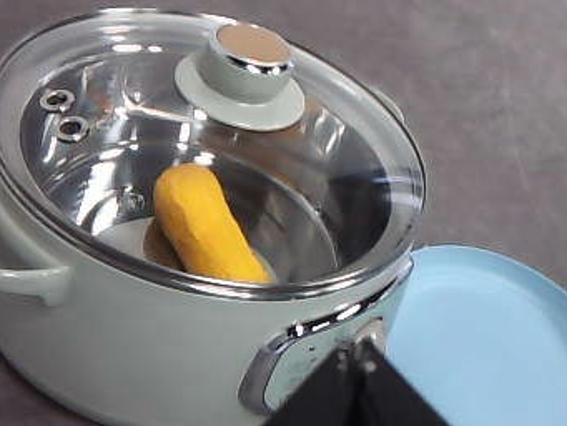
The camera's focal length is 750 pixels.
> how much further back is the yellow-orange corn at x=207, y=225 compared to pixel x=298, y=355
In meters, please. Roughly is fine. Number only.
0.08
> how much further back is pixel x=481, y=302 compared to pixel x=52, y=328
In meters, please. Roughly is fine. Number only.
0.20
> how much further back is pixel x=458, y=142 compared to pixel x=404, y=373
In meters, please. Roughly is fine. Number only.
0.26
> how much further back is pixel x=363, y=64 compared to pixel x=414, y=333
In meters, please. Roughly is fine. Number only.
0.29
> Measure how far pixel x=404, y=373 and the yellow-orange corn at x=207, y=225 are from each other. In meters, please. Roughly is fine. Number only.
0.17
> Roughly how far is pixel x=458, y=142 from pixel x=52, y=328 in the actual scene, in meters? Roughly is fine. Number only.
0.50
